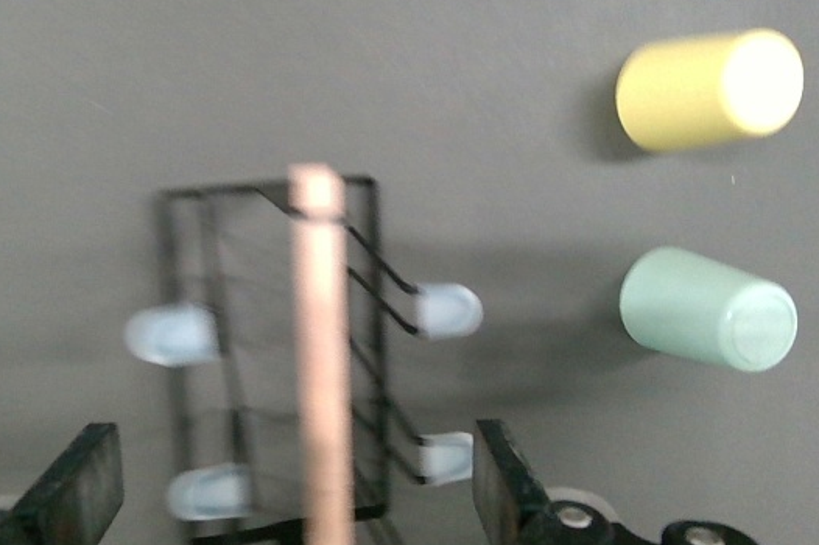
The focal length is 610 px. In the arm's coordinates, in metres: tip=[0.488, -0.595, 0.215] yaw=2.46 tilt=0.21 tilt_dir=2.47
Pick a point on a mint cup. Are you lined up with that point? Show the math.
Mint cup: pixel (693, 307)
Spot straight below the gripper: (246, 302)
Gap right in the picture ≈ 0.283 m
Gap up in the picture ≈ -0.010 m
Picture right, in the arm's axes = (cos(yaw), sin(yaw)) = (cos(2.46), sin(2.46)) = (-0.777, 0.630)
Picture up, in the arm's axes = (-sin(yaw), cos(yaw)) = (-0.630, -0.777)
Move = gap right × picture right + gap up × picture up = 0.283 × (-0.777, 0.630) + (-0.010) × (-0.630, -0.777) = (-0.214, 0.186) m
Goal = tip + move = (0.488, -0.595) + (-0.214, 0.186) = (0.274, -0.409) m
Length of the move = √((-0.214)² + 0.186²) = 0.284 m
Lined up (within 0.02 m)? 0.284 ≥ 0.02, so no
